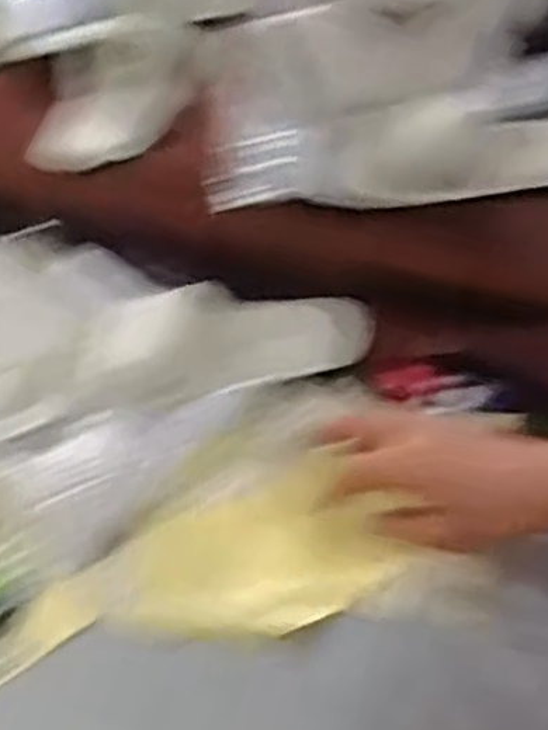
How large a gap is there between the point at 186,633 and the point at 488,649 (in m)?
0.19

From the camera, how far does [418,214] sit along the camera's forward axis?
28.96 inches

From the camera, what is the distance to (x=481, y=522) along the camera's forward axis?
21.46 inches

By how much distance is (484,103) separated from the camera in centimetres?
80.8

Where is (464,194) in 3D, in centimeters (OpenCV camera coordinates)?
(13.9, -12.6, 74.9)

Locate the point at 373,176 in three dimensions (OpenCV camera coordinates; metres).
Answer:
(0.071, -0.139, 0.741)

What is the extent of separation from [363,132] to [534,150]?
0.419ft

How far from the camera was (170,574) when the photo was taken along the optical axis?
2.125 feet

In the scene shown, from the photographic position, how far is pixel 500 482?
53.9 centimetres

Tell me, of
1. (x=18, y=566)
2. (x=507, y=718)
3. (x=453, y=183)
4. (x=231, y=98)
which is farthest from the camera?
(x=231, y=98)

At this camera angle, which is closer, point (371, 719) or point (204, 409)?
point (371, 719)

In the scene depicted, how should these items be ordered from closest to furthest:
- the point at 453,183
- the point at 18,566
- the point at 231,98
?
1. the point at 18,566
2. the point at 453,183
3. the point at 231,98

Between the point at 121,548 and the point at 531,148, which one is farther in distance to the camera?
the point at 531,148

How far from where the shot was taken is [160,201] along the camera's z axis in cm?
80.9

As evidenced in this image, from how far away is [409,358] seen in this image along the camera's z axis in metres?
0.74

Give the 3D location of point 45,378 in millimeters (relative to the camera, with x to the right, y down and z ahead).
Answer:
(-181, 11, 745)

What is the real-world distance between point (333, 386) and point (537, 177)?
213mm

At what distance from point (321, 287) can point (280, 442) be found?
15.9 centimetres

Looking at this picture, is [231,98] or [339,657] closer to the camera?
[339,657]

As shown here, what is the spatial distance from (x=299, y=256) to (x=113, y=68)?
0.30 meters

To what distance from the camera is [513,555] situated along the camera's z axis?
1.806ft

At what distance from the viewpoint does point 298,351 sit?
2.459 ft

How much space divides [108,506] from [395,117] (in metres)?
0.36
